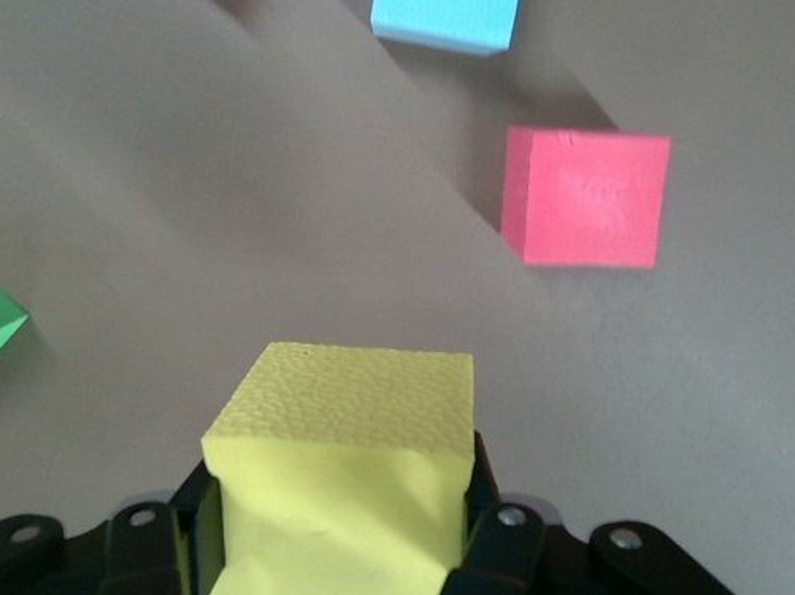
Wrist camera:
Suppose a lens blur is added that grows stronger with distance from the camera. Which of the pink block at (584, 192) or the yellow block at (338, 451) would be more blurred? the pink block
If a scanner swept across the photo starting from its right edge, which would it reach first, the pink block at (584, 192) or the yellow block at (338, 451)? the pink block
If this photo were mirrored horizontally, would the yellow block at (338, 451) appear to the right or left of the pink block at (584, 192)? right
Which of the pink block at (584, 192) or the yellow block at (338, 451) could the wrist camera touch with a shorter straight move? the yellow block
